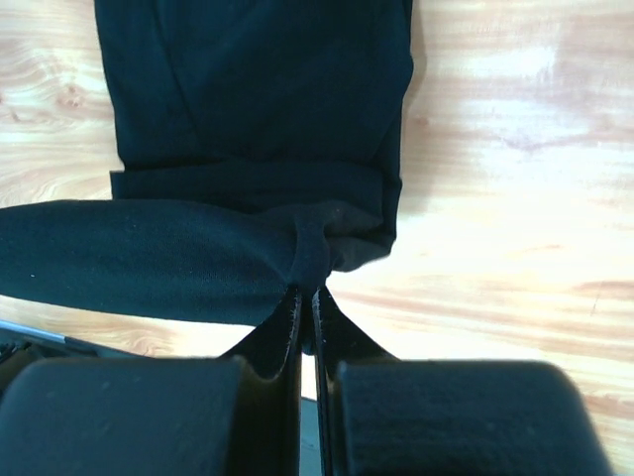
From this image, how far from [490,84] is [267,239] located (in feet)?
0.53

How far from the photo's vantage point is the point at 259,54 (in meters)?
0.24

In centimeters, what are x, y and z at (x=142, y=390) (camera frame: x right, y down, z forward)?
(-1.4, 1.3, 3.2)

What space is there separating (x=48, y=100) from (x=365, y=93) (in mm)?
272

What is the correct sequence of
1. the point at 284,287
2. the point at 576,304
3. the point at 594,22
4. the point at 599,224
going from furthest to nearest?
the point at 576,304
the point at 599,224
the point at 594,22
the point at 284,287

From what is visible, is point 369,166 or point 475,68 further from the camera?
point 369,166

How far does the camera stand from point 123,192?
0.995 ft

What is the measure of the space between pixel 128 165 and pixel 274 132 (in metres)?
0.13

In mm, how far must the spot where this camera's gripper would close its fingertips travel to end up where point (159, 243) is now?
63

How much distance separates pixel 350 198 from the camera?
0.810 ft

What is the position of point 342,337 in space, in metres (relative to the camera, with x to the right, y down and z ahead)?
(0.007, 0.023, 0.088)

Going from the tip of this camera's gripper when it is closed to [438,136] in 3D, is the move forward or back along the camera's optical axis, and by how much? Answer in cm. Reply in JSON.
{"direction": "forward", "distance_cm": 8.5}

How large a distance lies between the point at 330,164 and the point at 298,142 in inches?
1.04

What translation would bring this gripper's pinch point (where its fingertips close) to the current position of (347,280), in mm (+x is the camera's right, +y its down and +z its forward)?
(28, 14, 150)

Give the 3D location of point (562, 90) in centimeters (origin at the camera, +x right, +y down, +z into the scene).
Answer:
(13.5, -7.8, 20.4)

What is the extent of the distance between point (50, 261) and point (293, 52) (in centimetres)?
17.4

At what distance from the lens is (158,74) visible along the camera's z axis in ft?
0.87

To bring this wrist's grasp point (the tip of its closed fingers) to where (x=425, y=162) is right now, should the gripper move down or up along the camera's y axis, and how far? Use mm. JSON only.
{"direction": "up", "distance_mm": 67}

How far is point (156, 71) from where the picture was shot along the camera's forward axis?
0.27m

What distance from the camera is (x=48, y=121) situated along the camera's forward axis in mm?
330

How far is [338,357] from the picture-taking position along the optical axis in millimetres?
76

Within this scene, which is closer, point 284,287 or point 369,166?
point 284,287

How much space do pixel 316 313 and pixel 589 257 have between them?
8.46 inches

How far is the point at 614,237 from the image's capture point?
0.23 meters

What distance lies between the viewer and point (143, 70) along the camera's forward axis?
269 millimetres

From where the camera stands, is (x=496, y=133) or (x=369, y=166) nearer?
(x=496, y=133)

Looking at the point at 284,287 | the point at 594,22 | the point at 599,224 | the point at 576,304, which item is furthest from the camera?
the point at 576,304
